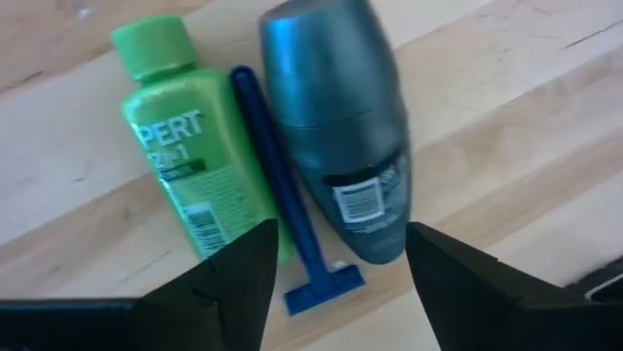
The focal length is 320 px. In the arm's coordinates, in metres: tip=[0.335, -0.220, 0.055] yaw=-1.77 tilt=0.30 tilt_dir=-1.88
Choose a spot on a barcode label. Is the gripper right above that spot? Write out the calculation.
Barcode label: at (360, 196)
Where the gripper would land: (331, 217)
Offset right in the image ≈ 0.009 m
Offset up in the image ≈ 0.010 m
Image right, in the arm's axes = (cos(yaw), sin(yaw)) = (cos(-1.77), sin(-1.77)) = (-0.198, -0.980)
Image up, in the arm's axes = (-sin(yaw), cos(yaw)) = (0.980, -0.198)
Move = offset right × image right + offset up × image up = 0.009 × (-0.198, -0.980) + 0.010 × (0.980, -0.198) = (0.008, -0.011) m
Goal = tip + move = (0.335, -0.220) + (0.008, -0.011) = (0.343, -0.231) m
Length of the move = √(0.008² + (-0.011)²) = 0.014 m
Lined up (within 0.02 m)? 0.014 < 0.02, so yes
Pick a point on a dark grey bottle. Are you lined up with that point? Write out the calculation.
Dark grey bottle: at (332, 71)
Where the gripper would land: (331, 217)
Offset right in the image ≈ -0.006 m
Offset up in the image ≈ 0.054 m
Image right, in the arm's axes = (cos(yaw), sin(yaw)) = (cos(-1.77), sin(-1.77)) = (-0.198, -0.980)
Image up, in the arm's axes = (-sin(yaw), cos(yaw)) = (0.980, -0.198)
Move = offset right × image right + offset up × image up = -0.006 × (-0.198, -0.980) + 0.054 × (0.980, -0.198) = (0.054, -0.005) m
Goal = tip + move = (0.335, -0.220) + (0.054, -0.005) = (0.389, -0.225) m
Length of the move = √(0.054² + (-0.005)²) = 0.054 m
Lined up (within 0.02 m)? 0.054 ≥ 0.02, so no
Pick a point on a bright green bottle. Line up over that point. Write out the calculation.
Bright green bottle: at (180, 112)
Where the gripper would land: (331, 217)
Offset right in the image ≈ -0.049 m
Offset up in the image ≈ 0.041 m
Image right, in the arm's axes = (cos(yaw), sin(yaw)) = (cos(-1.77), sin(-1.77)) = (-0.198, -0.980)
Image up, in the arm's axes = (-sin(yaw), cos(yaw)) = (0.980, -0.198)
Move = offset right × image right + offset up × image up = -0.049 × (-0.198, -0.980) + 0.041 × (0.980, -0.198) = (0.050, 0.040) m
Goal = tip + move = (0.335, -0.220) + (0.050, 0.040) = (0.385, -0.180) m
Length of the move = √(0.050² + 0.040²) = 0.064 m
Lined up already (within 0.02 m)? 0.064 ≥ 0.02, so no
